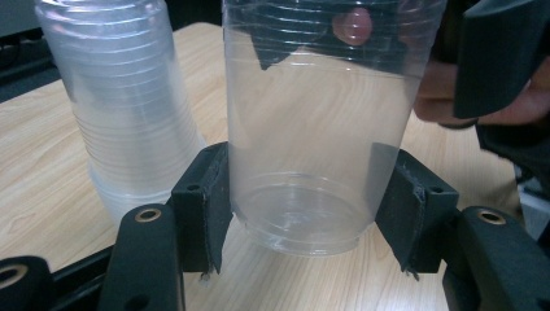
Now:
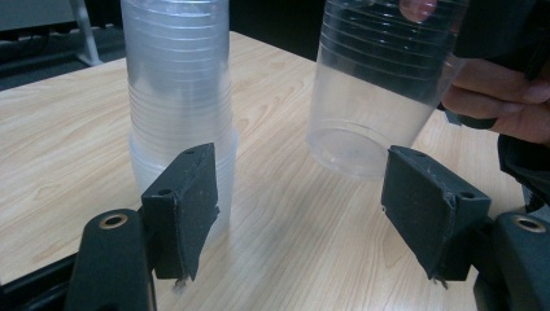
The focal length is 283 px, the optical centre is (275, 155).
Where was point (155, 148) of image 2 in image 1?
[115, 177]
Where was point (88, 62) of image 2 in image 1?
hidden
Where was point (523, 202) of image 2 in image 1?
[513, 177]
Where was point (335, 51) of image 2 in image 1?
moved
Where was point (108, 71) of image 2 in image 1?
hidden
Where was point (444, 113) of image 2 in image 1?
hidden
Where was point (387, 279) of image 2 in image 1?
[379, 272]
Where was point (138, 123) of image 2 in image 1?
[93, 153]
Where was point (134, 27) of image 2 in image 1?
[65, 55]
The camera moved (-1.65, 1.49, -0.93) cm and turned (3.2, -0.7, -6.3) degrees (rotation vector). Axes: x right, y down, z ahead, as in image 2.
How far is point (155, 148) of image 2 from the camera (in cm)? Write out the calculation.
In image 1: (115, 177)
Lens distortion: small
Without the rotation = (115, 177) rotated by (-3.2, 0.7, 6.3) degrees = (117, 175)
Shift in x = 117 - 155 = -38 px
Pixels from centre = 117 - 275 = -158 px
Depth = (focal length * move right - pixels from centre * move ahead) / shift = (283 * (-1.65) - (-158) * (-0.93)) / (-38) = (-466.95 - 146.94) / (-38) = -613.89 / (-38) = 16.2 cm
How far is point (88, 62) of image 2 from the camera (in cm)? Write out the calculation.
In image 1: hidden, so can't triangulate
Depth ~ 155.2 cm
